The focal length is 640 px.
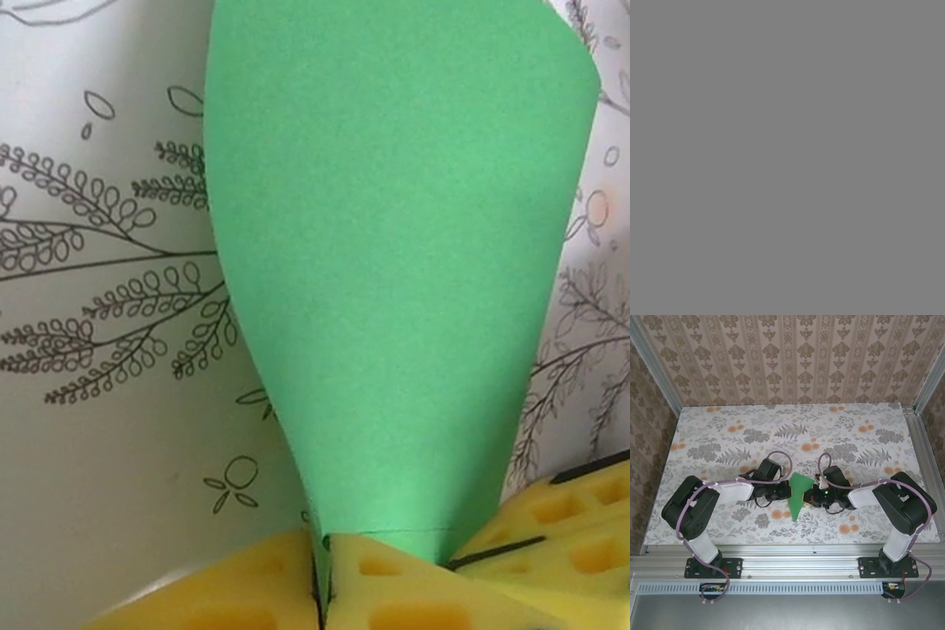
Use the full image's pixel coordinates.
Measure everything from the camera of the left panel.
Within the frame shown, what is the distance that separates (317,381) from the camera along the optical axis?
107 millimetres

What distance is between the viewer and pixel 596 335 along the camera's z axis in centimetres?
16.1

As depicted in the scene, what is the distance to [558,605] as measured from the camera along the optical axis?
10.8cm

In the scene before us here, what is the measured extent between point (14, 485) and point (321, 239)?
5.8 cm

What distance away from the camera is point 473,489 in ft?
0.429

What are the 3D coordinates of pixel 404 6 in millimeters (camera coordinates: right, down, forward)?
(15, -52, 109)

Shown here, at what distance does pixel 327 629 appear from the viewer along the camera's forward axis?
0.064 metres

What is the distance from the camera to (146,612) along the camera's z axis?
67 millimetres

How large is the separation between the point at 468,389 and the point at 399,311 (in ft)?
0.080

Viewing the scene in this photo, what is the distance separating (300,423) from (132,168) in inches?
1.89

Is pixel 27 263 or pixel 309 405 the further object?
pixel 309 405

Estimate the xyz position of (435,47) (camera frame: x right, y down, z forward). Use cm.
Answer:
(2.1, -4.7, 11.4)

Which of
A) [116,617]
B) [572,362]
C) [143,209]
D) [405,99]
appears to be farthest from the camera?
[572,362]

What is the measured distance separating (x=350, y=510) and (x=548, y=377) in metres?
0.065

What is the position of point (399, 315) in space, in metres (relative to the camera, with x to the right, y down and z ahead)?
(0.015, 0.000, 0.115)

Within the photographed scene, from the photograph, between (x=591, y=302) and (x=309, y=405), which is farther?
(x=591, y=302)

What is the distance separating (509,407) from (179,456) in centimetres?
7.2

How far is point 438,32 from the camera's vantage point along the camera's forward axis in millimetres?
114

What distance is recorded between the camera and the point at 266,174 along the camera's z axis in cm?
10.0

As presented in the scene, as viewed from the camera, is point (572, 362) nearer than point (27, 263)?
No

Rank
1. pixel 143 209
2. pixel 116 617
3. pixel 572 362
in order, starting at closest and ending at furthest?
1. pixel 116 617
2. pixel 143 209
3. pixel 572 362

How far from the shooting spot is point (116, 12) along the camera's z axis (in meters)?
0.087
